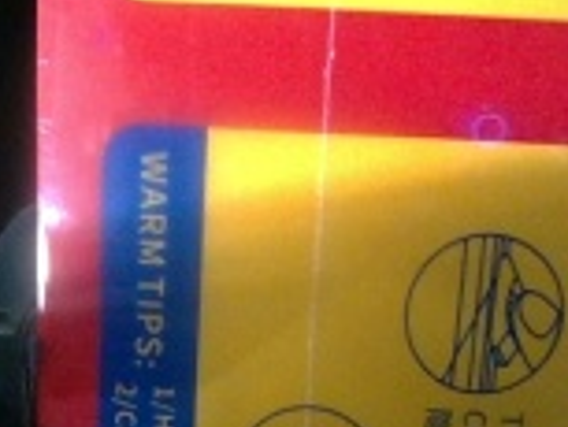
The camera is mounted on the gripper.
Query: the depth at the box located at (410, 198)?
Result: About 2.6 in from the camera.
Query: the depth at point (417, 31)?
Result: About 2.5 in from the camera.
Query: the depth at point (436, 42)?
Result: About 2.5 in from the camera.
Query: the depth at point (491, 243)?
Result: About 2.7 in from the camera.
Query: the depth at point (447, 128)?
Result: About 2.6 in from the camera.
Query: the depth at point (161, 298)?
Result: About 2.7 in from the camera.
